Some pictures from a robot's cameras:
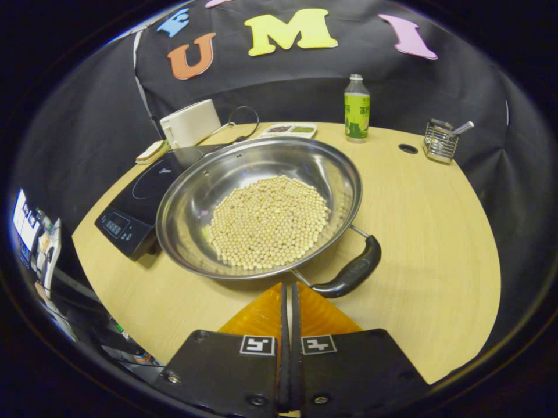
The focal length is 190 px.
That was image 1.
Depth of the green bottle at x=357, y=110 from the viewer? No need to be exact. around 36 cm
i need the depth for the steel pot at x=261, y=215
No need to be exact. around 26 cm
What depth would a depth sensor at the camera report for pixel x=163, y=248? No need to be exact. around 17 cm
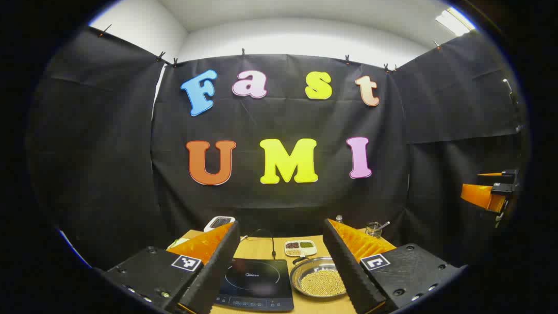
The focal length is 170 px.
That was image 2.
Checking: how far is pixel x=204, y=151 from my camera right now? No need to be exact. around 91 cm
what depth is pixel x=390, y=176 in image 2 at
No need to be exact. around 90 cm
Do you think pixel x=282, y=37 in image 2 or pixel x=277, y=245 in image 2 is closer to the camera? pixel x=277, y=245 in image 2
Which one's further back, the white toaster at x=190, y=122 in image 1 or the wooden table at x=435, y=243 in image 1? the white toaster
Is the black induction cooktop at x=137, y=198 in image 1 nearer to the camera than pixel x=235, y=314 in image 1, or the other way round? pixel x=235, y=314 in image 1
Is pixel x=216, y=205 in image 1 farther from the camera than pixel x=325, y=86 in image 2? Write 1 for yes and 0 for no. 0
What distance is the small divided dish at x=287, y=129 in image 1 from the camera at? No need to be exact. around 53 cm
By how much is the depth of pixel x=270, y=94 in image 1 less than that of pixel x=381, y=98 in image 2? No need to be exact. 33 cm
